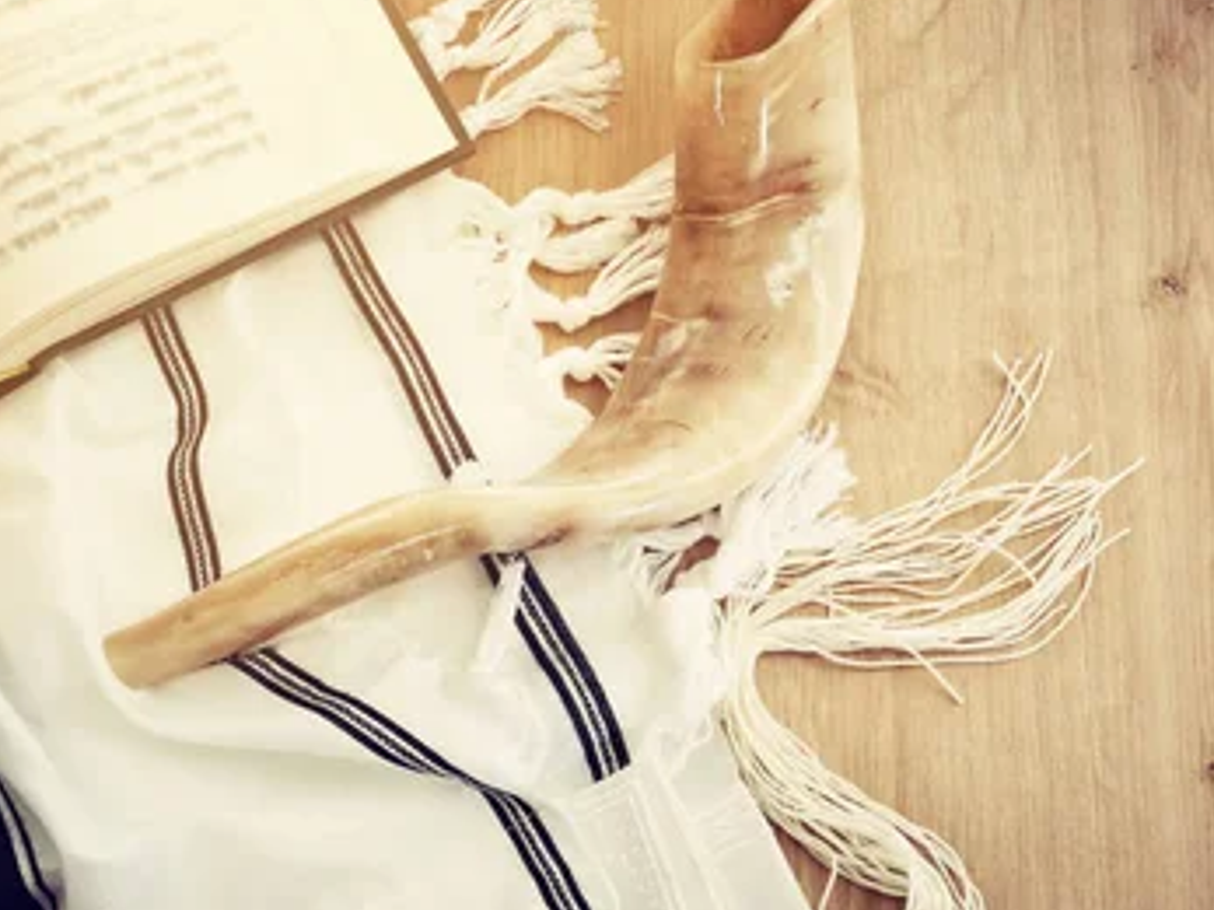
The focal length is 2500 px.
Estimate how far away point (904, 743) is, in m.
0.755
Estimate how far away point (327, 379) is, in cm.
76.1
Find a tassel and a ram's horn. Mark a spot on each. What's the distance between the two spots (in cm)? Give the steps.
Tassel: pixel (942, 561), depth ≈ 76.9 cm
Ram's horn: pixel (680, 369), depth ≈ 74.3 cm
Gap in the image plane ≈ 10.0 cm
Depth gap = 76.9 - 74.3 = 2.6 cm
Straight-line distance = √(gap in the image plane² + depth gap²) = √(10.0² + 2.6²) = 10.3 cm
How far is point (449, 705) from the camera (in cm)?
72.4
